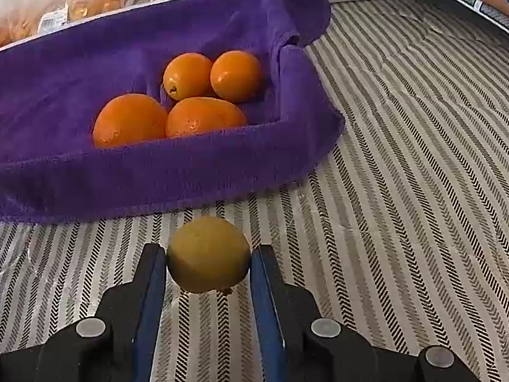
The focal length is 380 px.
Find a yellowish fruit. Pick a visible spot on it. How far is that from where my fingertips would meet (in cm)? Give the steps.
Where the fingertips would meet: at (210, 263), depth ≈ 12.9 cm
Yellowish fruit: at (208, 252), depth ≈ 11.6 cm
Ahead = object depth - fingertip depth = 11.6 - 12.9 = -1.3 cm
Right of the fingertips ≈ -0.1 cm
Down from the fingertips ≈ -0.7 cm
Straight-line distance = √(ahead² + right² + down²) = √((-1.3)² + (-0.1)² + (-0.7)²) = 1.5 cm
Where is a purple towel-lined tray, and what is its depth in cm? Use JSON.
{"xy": [40, 169], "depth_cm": 18.3}
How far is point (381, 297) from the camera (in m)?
0.130
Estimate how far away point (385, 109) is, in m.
0.209
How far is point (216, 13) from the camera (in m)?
0.316
